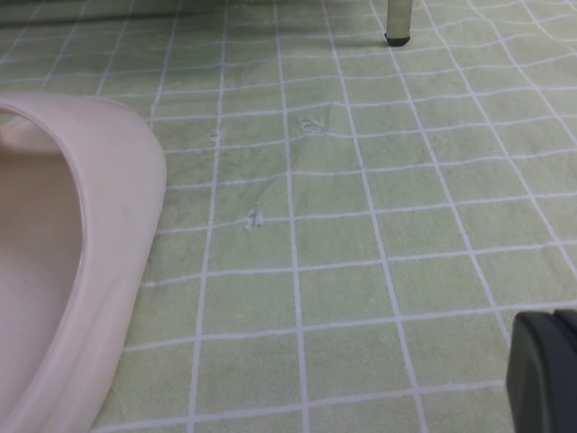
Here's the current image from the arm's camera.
Question: Quick one: depth of pixel [246, 77]?
Answer: 44.9 cm from the camera.

Question: Quick one: depth of pixel [57, 293]?
Answer: 26.9 cm from the camera.

Question: Quick one: depth of pixel [299, 335]?
Answer: 25.9 cm from the camera.

Question: Quick one: depth of pixel [274, 379]?
Answer: 24.4 cm from the camera.

